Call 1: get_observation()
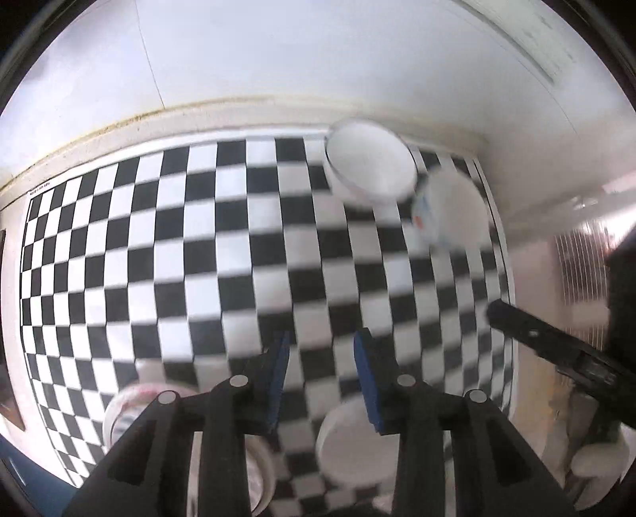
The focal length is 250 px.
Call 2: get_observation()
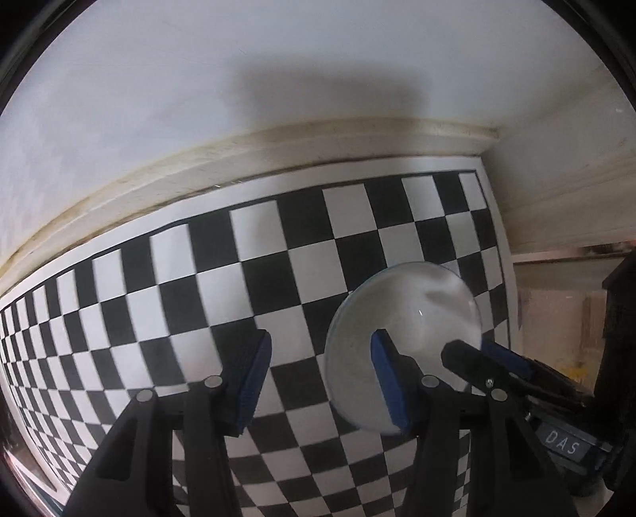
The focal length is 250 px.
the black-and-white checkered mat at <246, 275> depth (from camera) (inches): 7
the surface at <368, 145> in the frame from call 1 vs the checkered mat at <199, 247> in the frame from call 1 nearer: checkered mat at <199, 247> in the frame from call 1
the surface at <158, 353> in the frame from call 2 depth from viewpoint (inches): 6
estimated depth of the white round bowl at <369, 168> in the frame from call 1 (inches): 12
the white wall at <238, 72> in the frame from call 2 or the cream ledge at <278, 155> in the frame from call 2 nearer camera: white wall
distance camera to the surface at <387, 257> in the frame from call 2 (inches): 8
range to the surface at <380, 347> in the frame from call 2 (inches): 4
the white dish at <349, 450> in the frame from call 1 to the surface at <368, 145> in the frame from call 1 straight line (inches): 15
